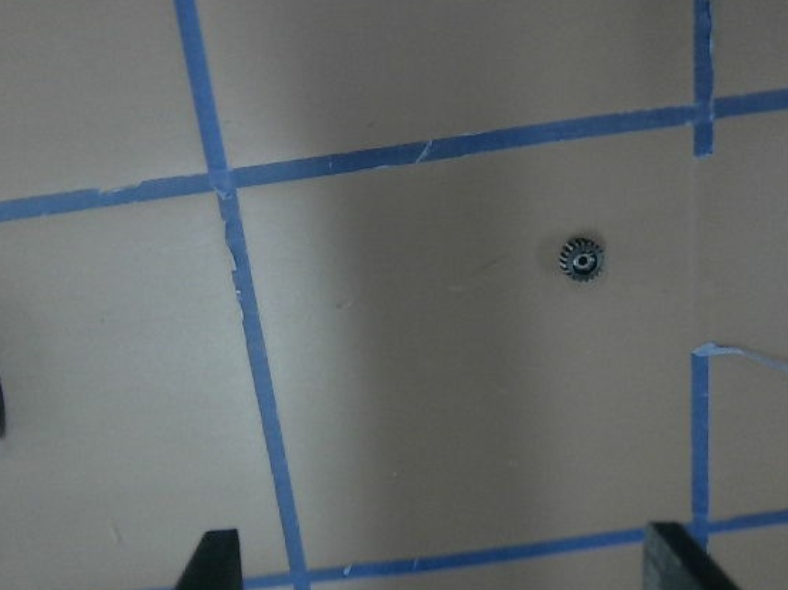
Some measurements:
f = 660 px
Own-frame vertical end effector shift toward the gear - Up
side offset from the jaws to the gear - Right: 9 cm
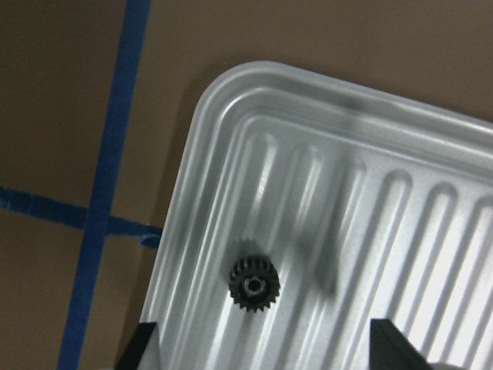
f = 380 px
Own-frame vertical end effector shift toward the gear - Up
